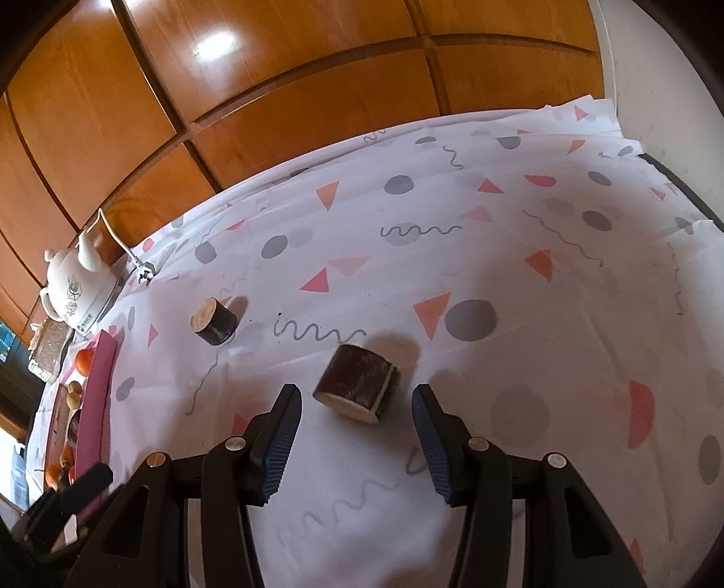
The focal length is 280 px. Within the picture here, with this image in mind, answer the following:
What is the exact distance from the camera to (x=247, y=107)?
0.976 ft

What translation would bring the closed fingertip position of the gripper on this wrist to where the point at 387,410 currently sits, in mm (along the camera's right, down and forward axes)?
(15, 11, 4)

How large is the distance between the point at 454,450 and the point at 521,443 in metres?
0.055

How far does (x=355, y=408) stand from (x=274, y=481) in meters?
0.053

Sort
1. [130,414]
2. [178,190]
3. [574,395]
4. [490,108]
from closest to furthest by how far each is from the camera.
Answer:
[574,395] → [130,414] → [490,108] → [178,190]

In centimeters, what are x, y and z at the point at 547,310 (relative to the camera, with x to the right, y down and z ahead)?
(11.2, -0.3, 13.4)

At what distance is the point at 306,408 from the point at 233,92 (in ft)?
1.365

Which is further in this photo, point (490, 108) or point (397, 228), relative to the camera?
point (490, 108)

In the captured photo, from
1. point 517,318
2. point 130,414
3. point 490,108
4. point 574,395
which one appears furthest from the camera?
point 490,108

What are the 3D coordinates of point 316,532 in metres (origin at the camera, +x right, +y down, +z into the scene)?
(-0.018, 0.102, 0.101)

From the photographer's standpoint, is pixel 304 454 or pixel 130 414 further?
pixel 130 414

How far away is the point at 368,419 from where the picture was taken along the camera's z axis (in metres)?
0.124

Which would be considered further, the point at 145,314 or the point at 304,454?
the point at 145,314

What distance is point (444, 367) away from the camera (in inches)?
5.44

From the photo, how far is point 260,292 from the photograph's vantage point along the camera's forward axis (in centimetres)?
22.8

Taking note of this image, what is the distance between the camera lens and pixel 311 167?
0.360 meters

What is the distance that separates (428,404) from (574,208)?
225mm

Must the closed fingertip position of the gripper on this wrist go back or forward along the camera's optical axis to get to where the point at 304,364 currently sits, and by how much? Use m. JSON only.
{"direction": "forward", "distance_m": 0.038}

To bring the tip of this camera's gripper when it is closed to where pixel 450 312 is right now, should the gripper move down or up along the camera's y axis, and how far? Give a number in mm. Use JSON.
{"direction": "up", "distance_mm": 38}

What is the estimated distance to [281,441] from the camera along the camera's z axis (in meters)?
0.083

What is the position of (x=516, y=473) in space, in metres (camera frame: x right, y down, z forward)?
(0.048, 0.047, 0.063)

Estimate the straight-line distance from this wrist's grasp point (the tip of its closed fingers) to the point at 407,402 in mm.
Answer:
26

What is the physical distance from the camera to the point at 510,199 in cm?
20.6

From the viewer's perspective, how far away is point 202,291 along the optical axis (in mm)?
261

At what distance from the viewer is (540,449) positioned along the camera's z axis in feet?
0.309

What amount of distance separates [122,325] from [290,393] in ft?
1.126

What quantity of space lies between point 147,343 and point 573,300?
37.1 centimetres
